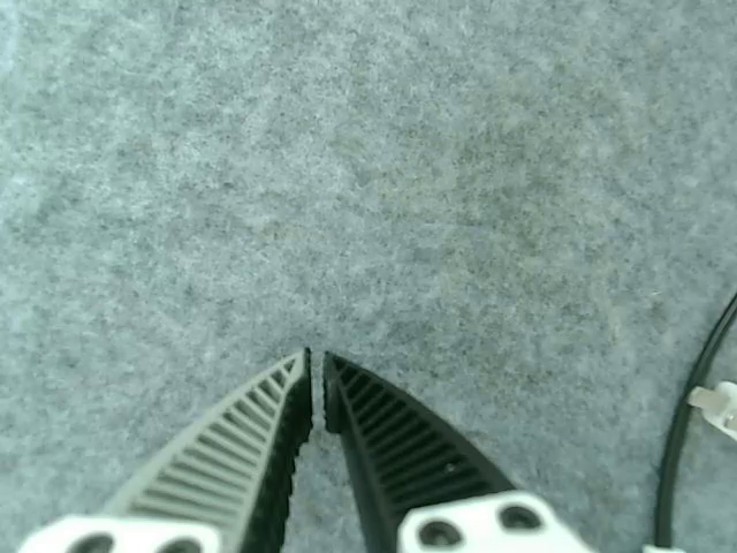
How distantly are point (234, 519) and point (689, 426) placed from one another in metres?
0.16

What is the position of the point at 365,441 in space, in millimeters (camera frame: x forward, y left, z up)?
(96, 0, -30)

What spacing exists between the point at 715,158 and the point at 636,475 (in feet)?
0.37

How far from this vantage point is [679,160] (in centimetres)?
18.2

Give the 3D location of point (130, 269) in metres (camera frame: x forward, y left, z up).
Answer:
(0.141, 0.064, 0.002)

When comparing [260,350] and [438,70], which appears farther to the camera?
[438,70]

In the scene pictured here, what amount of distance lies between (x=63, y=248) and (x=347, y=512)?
4.12 inches

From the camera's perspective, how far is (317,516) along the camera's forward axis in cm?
14.3

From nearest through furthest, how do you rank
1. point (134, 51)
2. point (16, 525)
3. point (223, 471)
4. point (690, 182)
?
point (223, 471), point (16, 525), point (134, 51), point (690, 182)

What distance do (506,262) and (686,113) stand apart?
90 millimetres

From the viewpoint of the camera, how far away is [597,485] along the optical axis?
161 millimetres

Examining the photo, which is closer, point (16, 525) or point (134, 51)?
point (16, 525)

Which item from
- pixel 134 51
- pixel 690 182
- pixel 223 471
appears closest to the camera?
pixel 223 471

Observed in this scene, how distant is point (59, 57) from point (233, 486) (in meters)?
0.13

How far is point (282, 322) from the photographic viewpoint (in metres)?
0.15

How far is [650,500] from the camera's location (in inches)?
6.44

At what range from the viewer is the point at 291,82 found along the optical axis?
0.514 ft

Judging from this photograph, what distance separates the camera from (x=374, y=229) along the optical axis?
0.16 metres

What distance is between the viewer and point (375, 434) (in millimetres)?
98

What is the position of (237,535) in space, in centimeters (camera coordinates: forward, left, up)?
(7.3, 1.8, -3.6)

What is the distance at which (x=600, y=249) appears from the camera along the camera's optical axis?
0.17m

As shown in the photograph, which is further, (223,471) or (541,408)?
(541,408)

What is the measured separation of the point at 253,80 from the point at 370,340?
0.08m
